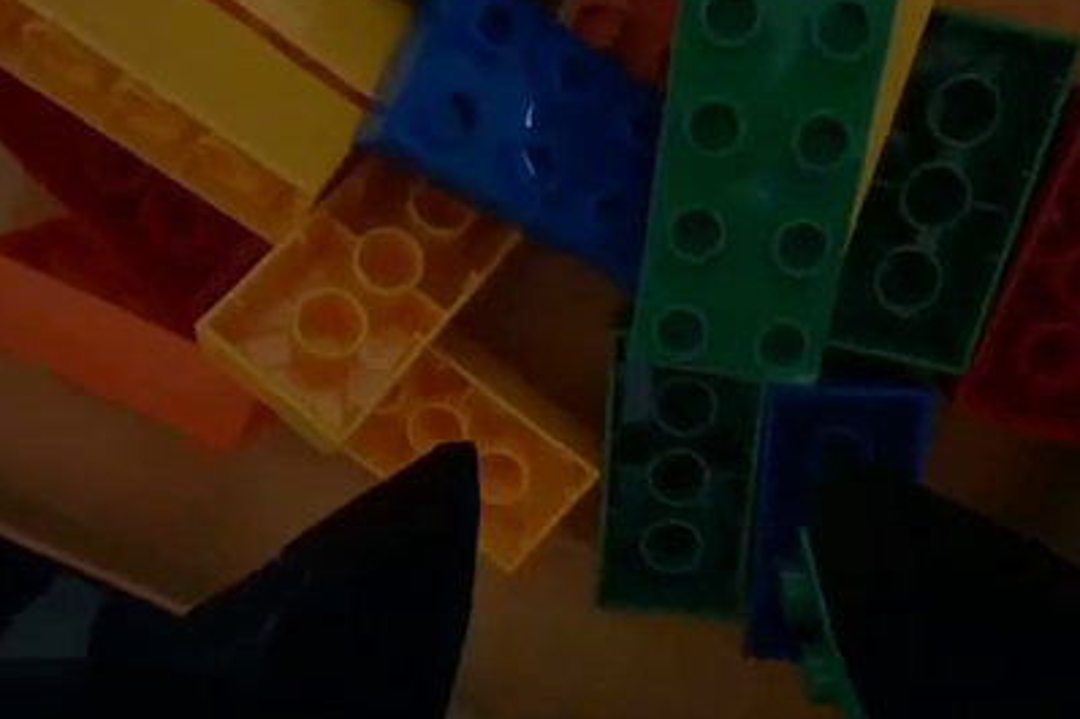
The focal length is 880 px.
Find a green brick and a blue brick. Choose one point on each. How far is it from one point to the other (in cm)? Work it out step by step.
Green brick: at (782, 25), depth ≈ 13.0 cm
Blue brick: at (511, 115), depth ≈ 14.6 cm
Offset in the image plane ≈ 4.2 cm
Depth offset = 14.6 − 13.0 = 1.6 cm
Distance = √(offset in the image plane² + depth offset²) = √(4.2² + 1.6²) = 4.5 cm
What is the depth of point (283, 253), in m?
0.156
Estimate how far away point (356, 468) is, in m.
0.201
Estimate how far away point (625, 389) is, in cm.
18.3
